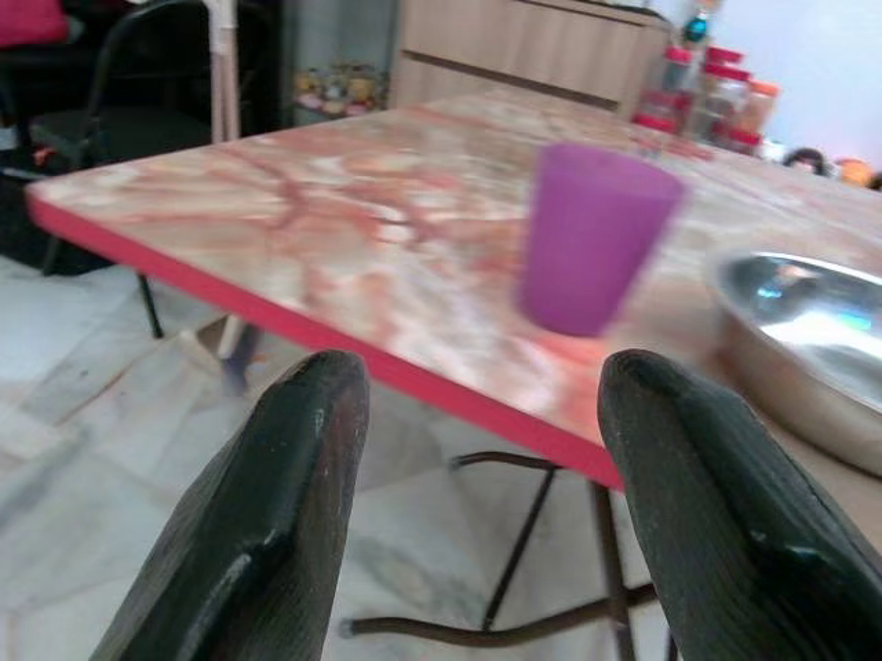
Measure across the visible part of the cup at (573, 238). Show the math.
True size ≈ 5.8 cm
Edges: (529, 226), (645, 260)
Apparent size = √((645 - 529)² + (260 - 226)²) = 121 px
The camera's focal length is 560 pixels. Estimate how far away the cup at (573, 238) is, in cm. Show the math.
Depth = focal length · true size / apparent size = 560 · 5.8 / 121 = 26.8 cm
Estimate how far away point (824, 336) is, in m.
0.311
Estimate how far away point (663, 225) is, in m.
0.256
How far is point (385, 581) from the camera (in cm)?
94.8
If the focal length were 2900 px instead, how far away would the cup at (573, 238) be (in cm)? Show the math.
Depth = focal length · true size / apparent size = 2900 · 5.8 / 121 = 139.0 cm
